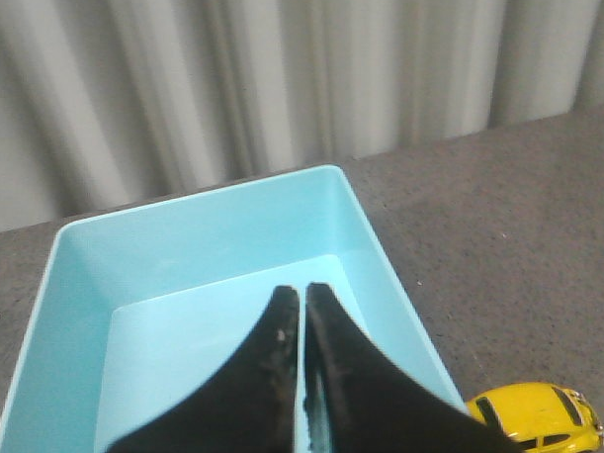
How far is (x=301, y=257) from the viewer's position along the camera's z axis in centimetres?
47.1

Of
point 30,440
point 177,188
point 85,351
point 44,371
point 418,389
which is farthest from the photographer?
point 177,188

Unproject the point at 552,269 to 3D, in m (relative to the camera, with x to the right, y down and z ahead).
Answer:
(0.226, 0.038, 0.448)

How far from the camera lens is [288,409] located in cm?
6.4

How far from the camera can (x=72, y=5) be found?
47.0cm

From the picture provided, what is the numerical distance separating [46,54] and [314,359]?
0.524 meters

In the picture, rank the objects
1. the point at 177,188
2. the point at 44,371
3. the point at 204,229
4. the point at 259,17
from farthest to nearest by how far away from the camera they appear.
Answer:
the point at 177,188 > the point at 259,17 > the point at 204,229 > the point at 44,371

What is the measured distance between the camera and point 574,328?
1.305ft

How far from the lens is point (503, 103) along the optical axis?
63.0cm

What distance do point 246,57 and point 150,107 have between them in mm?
130

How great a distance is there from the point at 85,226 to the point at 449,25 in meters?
0.453

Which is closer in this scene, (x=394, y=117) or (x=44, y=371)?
(x=44, y=371)

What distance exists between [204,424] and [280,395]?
12 mm

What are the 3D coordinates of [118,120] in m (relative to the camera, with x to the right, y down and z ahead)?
(-0.209, -0.121, 0.551)

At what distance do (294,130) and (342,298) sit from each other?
9.90 inches

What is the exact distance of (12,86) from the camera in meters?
0.519

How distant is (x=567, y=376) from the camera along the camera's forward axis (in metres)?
0.366

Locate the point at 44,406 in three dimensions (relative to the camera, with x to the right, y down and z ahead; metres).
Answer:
(-0.160, 0.111, 0.310)

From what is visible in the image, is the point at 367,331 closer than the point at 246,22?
Yes

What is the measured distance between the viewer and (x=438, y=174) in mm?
580

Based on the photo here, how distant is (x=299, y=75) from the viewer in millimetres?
565

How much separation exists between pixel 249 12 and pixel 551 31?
0.360 m

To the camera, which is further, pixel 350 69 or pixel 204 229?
pixel 350 69
